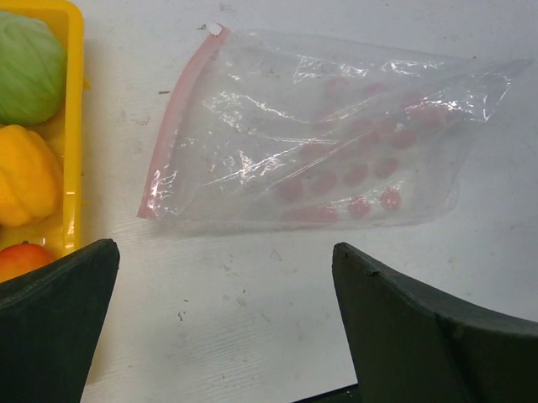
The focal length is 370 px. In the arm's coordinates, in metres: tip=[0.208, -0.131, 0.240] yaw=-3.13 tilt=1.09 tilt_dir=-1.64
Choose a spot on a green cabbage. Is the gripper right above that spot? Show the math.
Green cabbage: at (7, 56)
Where the gripper would land: (197, 265)
Offset right in the picture ≈ -0.165 m
Offset up in the picture ≈ 0.163 m
Picture right, in the arm's axes = (cos(yaw), sin(yaw)) = (cos(-3.13), sin(-3.13)) = (-1.000, -0.012)
Picture up, in the arm's axes = (-sin(yaw), cos(yaw)) = (0.012, -1.000)
Move = offset right · picture right + offset up · picture up = -0.165 · (-1.000, -0.012) + 0.163 · (0.012, -1.000) = (0.167, -0.161) m
Goal = tip + move = (0.208, -0.131) + (0.167, -0.161) = (0.375, -0.292) m
Distance to move = √(0.167² + (-0.161)²) = 0.232 m
Lined up (within 0.02 m)? 0.232 ≥ 0.02, so no
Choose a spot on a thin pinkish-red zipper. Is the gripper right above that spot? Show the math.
Thin pinkish-red zipper: at (182, 90)
Where the gripper would land: (197, 265)
Offset right in the picture ≈ -0.022 m
Offset up in the picture ≈ 0.175 m
Picture right, in the arm's axes = (cos(yaw), sin(yaw)) = (cos(-3.13), sin(-3.13)) = (-1.000, -0.012)
Picture up, in the arm's axes = (-sin(yaw), cos(yaw)) = (0.012, -1.000)
Move = offset right · picture right + offset up · picture up = -0.022 · (-1.000, -0.012) + 0.175 · (0.012, -1.000) = (0.024, -0.175) m
Goal = tip + move = (0.208, -0.131) + (0.024, -0.175) = (0.232, -0.306) m
Distance to move = √(0.024² + (-0.175)²) = 0.177 m
Lined up (within 0.02 m)? 0.177 ≥ 0.02, so no
